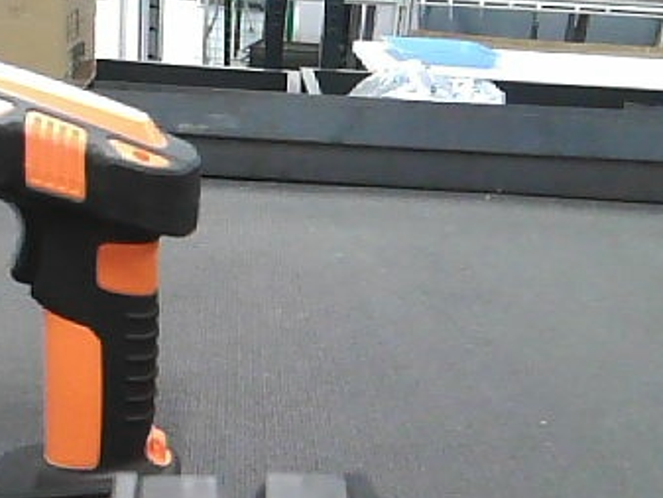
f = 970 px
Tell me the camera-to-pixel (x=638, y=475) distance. About 47.1 centimeters from the camera.
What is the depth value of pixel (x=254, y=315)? Around 61.9 centimeters.
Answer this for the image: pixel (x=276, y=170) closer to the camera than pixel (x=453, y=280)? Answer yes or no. no
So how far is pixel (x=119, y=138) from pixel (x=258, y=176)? That's roughly 61.3 centimeters.
